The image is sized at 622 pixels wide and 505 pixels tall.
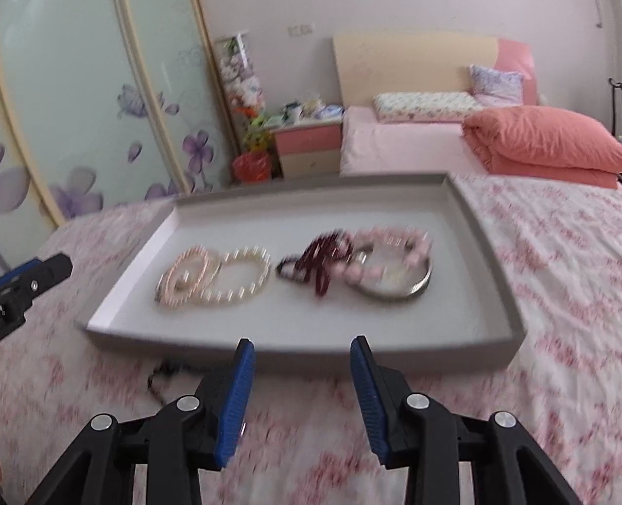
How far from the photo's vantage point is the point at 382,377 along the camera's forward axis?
86 millimetres

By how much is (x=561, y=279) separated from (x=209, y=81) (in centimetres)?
228.6

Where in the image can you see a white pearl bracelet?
(243,273)

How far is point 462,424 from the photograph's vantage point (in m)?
0.065

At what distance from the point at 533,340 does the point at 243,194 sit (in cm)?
31.7

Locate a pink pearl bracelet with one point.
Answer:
(182, 278)

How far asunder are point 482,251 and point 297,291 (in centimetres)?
14.8

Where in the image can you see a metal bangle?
(394, 266)

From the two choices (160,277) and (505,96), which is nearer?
(160,277)

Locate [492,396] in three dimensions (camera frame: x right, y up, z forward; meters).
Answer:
(0.106, -0.081, 0.136)

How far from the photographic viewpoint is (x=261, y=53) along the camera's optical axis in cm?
181.8

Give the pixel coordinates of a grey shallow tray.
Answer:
(304, 344)

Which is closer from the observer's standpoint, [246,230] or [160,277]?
[160,277]

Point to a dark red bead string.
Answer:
(314,261)

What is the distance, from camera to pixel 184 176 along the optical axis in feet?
5.305

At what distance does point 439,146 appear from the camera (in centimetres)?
123.5

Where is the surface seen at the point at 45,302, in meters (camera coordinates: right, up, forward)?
(-0.363, -0.062, 0.287)

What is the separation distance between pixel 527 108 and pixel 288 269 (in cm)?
130.5

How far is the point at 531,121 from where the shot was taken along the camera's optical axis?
822mm

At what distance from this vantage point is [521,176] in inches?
35.08

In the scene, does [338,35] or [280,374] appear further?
[338,35]

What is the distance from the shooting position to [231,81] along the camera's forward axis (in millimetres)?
1794
